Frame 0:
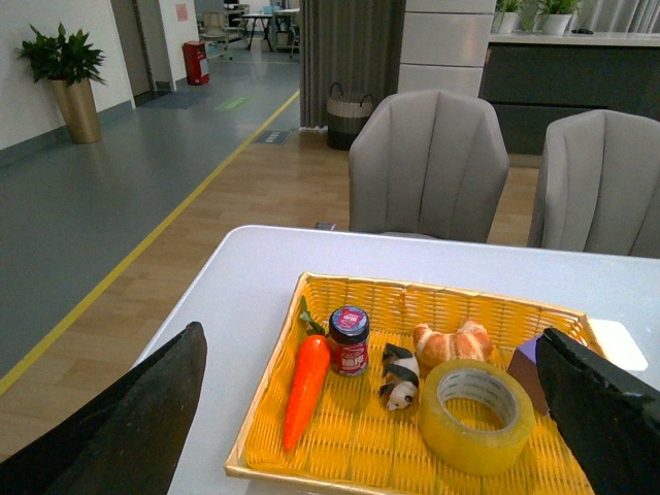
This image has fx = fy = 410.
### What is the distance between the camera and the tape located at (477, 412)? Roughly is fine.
It's roughly 466 millimetres from the lens.

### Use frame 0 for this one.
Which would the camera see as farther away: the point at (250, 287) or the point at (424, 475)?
The point at (250, 287) is more distant.

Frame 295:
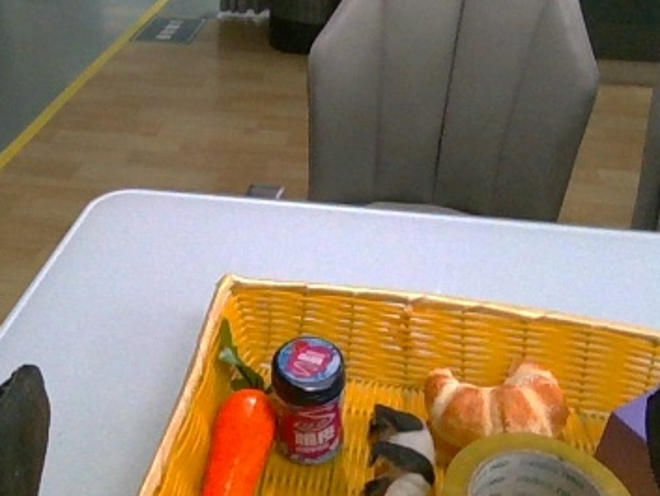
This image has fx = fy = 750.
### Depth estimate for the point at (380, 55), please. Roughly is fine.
Looks like 1048 millimetres.

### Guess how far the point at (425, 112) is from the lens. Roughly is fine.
About 1073 millimetres from the camera.

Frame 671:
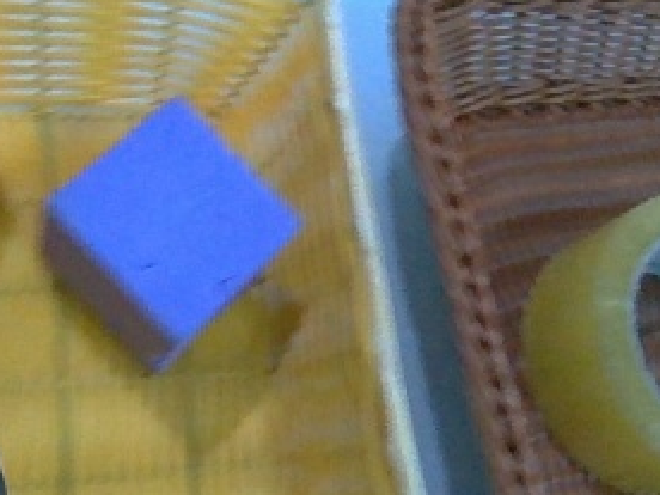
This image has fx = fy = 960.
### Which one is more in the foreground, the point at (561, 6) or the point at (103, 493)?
It looks like the point at (103, 493) is nearer.

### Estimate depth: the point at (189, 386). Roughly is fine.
337 millimetres or so.

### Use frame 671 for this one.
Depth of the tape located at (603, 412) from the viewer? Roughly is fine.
Estimated at 329 millimetres.

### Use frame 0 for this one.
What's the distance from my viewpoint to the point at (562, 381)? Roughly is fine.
The depth is 88 millimetres.

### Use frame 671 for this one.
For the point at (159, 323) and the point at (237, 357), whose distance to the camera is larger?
It's the point at (237, 357).

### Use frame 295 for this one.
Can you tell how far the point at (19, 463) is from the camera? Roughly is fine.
I'd estimate 88 millimetres.

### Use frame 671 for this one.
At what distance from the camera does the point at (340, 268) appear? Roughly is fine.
Roughly 324 millimetres from the viewpoint.

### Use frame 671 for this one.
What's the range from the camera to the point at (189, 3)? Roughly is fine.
Looks like 342 millimetres.

